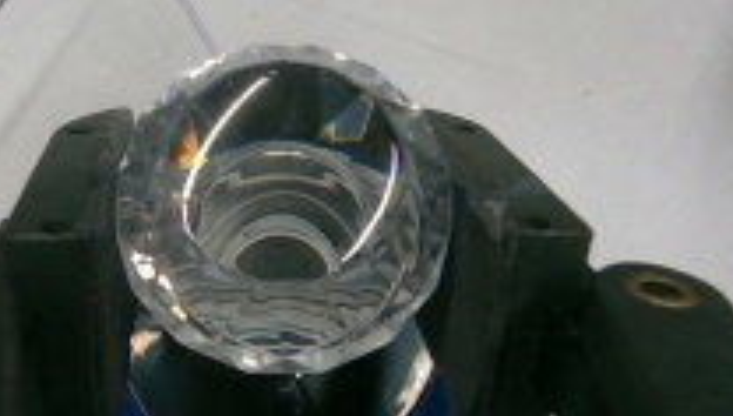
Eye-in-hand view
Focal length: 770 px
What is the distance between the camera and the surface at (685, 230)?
22.5 centimeters.
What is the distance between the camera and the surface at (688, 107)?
24.2 centimeters.
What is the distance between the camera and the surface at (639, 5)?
25.5 centimeters.
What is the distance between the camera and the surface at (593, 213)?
22.5 centimeters.
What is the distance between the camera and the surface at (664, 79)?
24.5 centimeters.
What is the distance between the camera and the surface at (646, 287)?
8.4 centimeters.
